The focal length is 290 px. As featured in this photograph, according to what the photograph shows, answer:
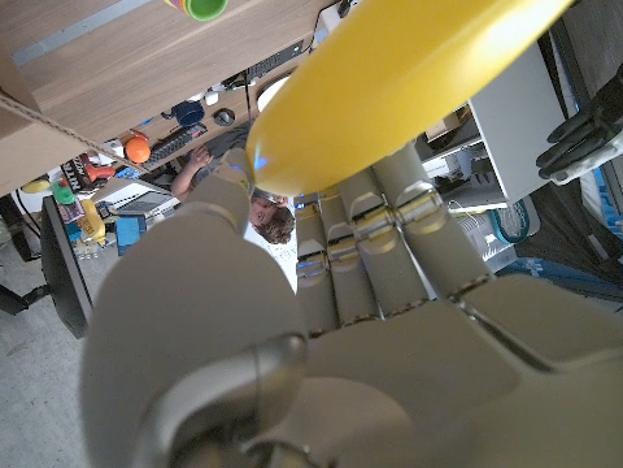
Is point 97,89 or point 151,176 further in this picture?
point 151,176

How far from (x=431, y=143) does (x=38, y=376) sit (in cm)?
257.1

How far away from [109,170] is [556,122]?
214.3cm

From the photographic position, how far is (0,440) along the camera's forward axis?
83.2cm

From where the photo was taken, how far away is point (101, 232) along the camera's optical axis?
1.246 metres

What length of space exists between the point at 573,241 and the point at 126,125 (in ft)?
7.749

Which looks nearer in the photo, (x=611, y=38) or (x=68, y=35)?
(x=68, y=35)

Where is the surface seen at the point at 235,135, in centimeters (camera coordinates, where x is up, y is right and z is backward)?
(47.6, -40.8, -153.0)

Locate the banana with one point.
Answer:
(396, 78)

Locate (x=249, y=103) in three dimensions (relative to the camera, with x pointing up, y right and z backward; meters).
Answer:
(0.507, -0.266, -1.232)

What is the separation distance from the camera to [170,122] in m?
1.020

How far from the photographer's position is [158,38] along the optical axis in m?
0.437

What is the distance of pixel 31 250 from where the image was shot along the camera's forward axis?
1136 millimetres

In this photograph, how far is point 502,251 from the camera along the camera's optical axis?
2061mm

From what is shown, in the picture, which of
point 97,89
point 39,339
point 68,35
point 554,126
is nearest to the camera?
point 68,35

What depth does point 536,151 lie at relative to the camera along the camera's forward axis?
161.0 centimetres

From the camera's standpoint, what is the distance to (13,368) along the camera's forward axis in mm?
971

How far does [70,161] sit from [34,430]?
907mm
